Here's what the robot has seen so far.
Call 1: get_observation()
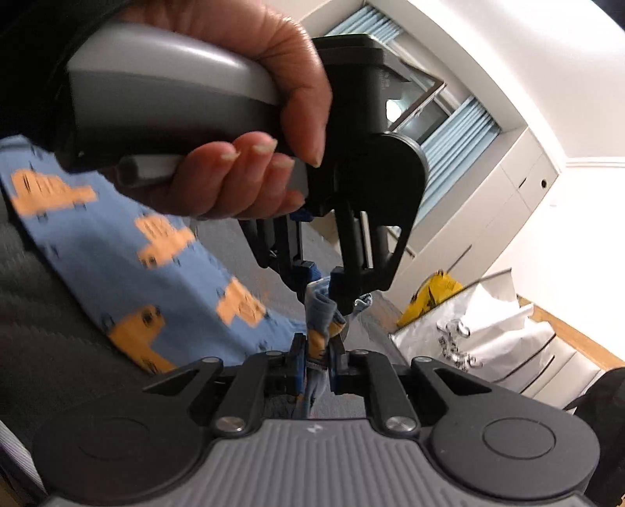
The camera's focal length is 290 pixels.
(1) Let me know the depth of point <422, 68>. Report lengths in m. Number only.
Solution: 2.15
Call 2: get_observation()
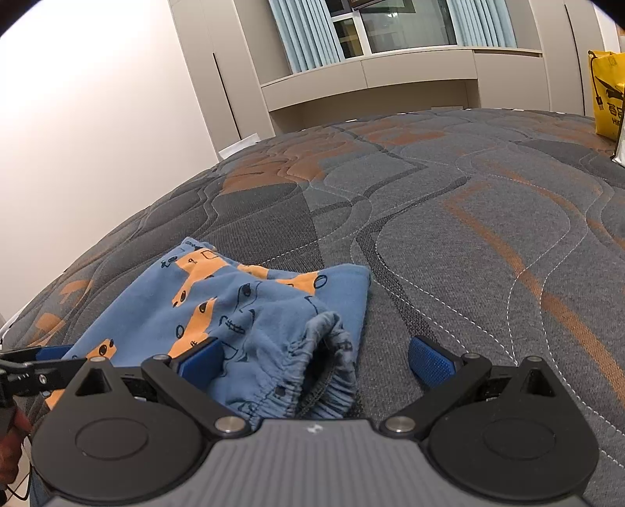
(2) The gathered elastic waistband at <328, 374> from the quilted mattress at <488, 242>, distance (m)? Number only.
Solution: 0.19
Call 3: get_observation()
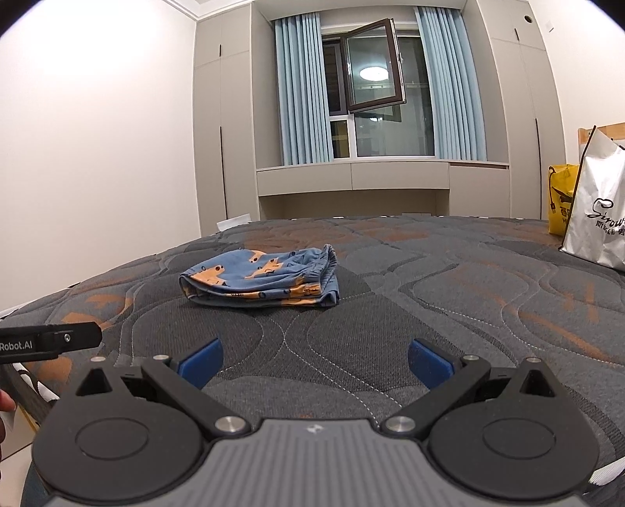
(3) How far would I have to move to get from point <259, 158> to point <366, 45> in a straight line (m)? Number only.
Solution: 1.62
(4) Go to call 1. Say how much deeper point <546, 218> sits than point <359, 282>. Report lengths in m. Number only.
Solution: 1.58
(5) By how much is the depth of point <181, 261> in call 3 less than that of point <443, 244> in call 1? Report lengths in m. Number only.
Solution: 1.30
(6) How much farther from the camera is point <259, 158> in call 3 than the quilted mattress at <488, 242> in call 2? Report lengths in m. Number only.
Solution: 1.88
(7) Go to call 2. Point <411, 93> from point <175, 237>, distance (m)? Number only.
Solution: 1.94
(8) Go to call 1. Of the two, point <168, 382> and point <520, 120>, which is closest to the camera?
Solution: point <168, 382>
